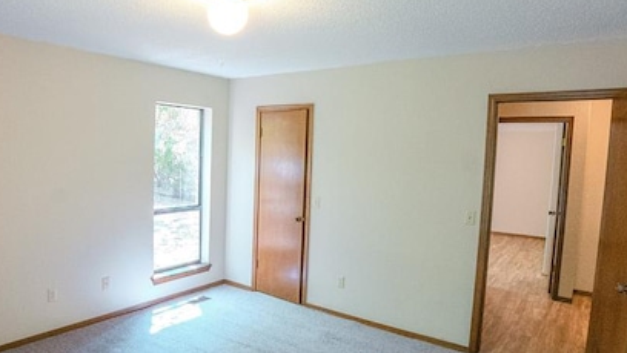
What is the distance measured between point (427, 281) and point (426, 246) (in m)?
0.30

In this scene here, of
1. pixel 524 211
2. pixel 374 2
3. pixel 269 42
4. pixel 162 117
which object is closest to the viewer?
pixel 374 2

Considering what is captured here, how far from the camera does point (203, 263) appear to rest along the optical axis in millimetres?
4776

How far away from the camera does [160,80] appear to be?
13.2 ft

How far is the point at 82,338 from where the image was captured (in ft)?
10.6

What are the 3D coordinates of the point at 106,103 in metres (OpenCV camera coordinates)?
(-1.81, -0.64, 3.55)

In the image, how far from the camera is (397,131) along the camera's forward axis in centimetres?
389

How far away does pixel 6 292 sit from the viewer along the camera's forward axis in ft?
9.64

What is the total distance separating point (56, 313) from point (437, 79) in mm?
3674

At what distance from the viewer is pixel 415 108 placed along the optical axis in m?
3.80

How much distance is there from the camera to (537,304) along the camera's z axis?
4.96 metres

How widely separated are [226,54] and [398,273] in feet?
7.87

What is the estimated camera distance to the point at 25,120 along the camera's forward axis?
2.99 m

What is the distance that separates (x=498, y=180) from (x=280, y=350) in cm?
733

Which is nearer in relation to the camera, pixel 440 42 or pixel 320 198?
pixel 440 42

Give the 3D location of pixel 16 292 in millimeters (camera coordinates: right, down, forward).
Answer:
(-2287, 893, 2997)

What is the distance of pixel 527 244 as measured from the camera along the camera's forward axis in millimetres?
8377

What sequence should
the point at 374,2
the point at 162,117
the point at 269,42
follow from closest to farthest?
the point at 374,2
the point at 269,42
the point at 162,117

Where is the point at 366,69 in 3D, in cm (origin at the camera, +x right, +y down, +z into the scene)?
(44, -95, 401)

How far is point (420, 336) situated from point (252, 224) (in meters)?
2.02

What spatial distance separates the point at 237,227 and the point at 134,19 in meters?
2.85

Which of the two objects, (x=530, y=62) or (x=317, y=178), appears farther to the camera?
(x=317, y=178)

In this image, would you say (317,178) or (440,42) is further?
(317,178)
